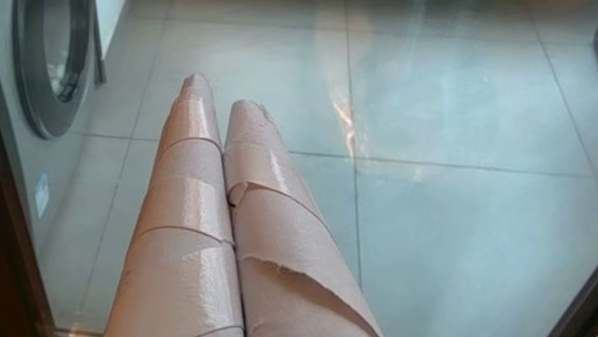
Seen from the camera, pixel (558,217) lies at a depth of 896 millimetres.
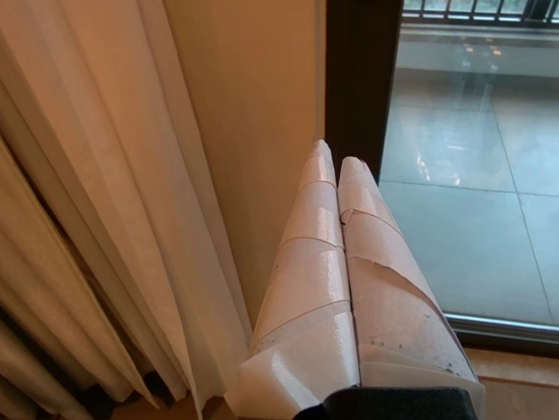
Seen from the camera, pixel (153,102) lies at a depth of 456 millimetres.
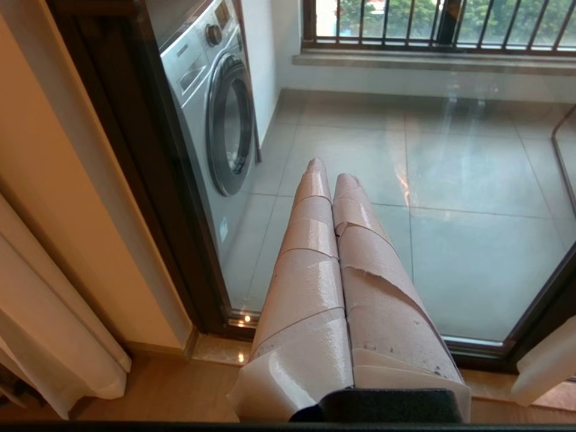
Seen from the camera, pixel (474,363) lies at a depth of 1142 millimetres.
